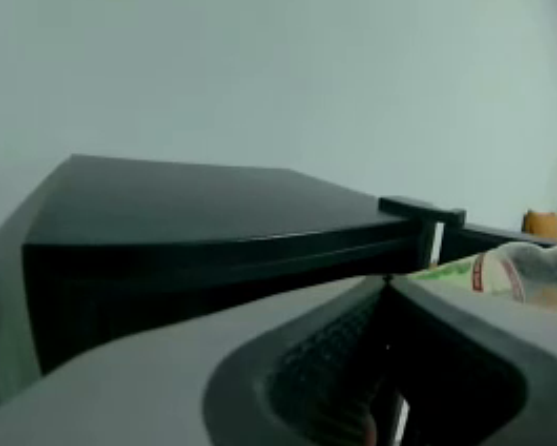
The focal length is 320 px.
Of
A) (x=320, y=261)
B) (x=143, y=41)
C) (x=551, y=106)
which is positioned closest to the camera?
(x=320, y=261)

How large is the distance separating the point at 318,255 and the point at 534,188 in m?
1.750

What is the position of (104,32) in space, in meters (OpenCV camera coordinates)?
(-0.277, -0.255, 0.415)

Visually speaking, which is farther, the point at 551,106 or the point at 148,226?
the point at 551,106

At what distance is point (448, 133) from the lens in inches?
33.63

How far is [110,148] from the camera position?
1.592ft

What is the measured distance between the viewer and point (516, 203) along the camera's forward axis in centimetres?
127.2

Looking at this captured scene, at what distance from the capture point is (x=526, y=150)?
1212 mm

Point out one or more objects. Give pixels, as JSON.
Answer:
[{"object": "bottle", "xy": [490, 270]}]

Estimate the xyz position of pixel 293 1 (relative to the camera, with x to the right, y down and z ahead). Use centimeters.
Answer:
(0.5, -41.2, 51.3)

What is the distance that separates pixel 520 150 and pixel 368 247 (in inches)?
53.71

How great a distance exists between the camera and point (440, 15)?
69.0 centimetres

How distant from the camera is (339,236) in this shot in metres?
0.286

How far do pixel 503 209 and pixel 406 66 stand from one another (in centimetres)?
93.3

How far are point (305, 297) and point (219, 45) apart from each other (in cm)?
51.5

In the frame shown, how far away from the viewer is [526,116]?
112.5 cm

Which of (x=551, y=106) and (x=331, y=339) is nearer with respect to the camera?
(x=331, y=339)

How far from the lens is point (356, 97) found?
65.5 centimetres
